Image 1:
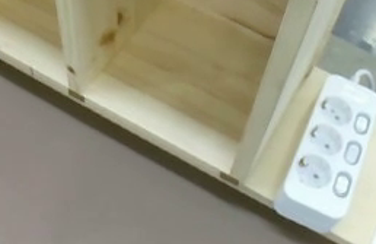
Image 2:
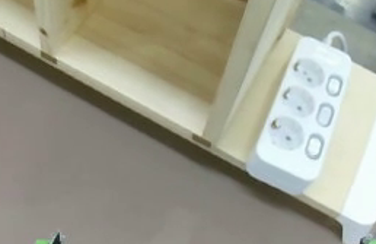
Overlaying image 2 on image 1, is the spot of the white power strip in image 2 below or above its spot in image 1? above
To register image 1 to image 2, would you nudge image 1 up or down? up
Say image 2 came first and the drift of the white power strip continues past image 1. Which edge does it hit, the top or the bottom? the bottom
